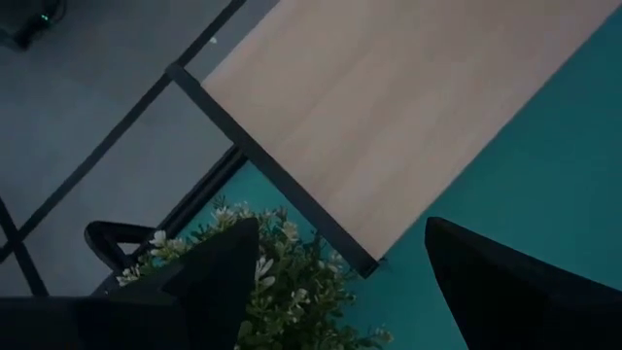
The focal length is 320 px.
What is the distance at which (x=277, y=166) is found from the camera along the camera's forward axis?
0.647 ft

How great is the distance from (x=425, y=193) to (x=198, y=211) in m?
0.29

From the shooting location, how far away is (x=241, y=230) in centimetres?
9.5

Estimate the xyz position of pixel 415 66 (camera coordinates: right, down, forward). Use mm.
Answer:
(70, -77, 217)

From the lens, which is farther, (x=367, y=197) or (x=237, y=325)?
(x=367, y=197)

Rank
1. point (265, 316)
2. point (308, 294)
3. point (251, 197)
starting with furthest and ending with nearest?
point (251, 197) → point (308, 294) → point (265, 316)

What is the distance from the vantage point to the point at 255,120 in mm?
238

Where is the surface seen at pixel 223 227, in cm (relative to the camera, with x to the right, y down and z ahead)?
(-5.9, 3.2, 20.4)

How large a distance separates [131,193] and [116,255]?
1251 millimetres

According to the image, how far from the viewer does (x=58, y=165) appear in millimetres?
1632

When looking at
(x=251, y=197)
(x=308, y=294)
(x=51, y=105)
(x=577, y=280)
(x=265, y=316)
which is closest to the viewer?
(x=577, y=280)

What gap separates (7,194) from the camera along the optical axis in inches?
65.75

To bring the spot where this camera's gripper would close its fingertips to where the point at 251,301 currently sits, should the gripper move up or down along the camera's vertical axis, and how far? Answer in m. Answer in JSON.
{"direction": "down", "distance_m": 0.047}

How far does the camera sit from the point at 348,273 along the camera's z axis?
0.22 metres

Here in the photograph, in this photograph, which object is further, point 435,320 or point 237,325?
point 435,320

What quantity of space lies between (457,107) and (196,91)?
0.18m

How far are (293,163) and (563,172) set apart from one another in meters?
0.28

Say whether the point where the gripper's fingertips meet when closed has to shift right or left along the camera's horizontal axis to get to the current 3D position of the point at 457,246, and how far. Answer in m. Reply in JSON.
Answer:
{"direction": "right", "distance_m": 0.029}

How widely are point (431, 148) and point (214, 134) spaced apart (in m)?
1.35

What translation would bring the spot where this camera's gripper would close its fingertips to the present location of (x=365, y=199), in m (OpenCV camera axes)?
(0.024, -0.005, 0.095)

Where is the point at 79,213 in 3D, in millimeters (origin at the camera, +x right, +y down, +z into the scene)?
(-1144, 174, 1521)

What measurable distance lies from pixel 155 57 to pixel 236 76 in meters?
1.67

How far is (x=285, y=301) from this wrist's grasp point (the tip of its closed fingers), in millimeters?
88

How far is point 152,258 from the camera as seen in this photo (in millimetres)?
204

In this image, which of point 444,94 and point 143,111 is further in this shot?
point 143,111

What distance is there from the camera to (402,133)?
0.686ft

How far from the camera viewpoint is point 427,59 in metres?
0.22
